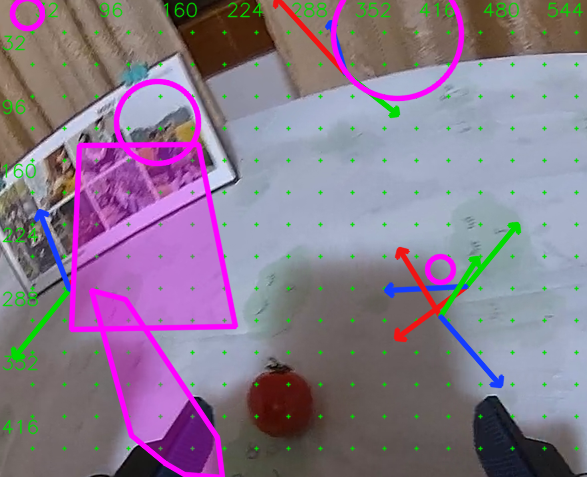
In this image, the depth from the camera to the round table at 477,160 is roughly two hundred sixty-eight millimetres.
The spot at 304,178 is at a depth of three hundred forty-two millimetres.
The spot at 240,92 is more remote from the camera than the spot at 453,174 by four hundred ninety-seven millimetres.
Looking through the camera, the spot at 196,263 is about three hundred ten millimetres away.
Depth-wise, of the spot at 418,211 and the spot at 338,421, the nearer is the spot at 338,421.
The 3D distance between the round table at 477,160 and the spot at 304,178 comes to one hundred forty-two millimetres.
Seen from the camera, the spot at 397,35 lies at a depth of five hundred forty-three millimetres.
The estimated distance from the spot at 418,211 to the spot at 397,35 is four hundred seventeen millimetres.
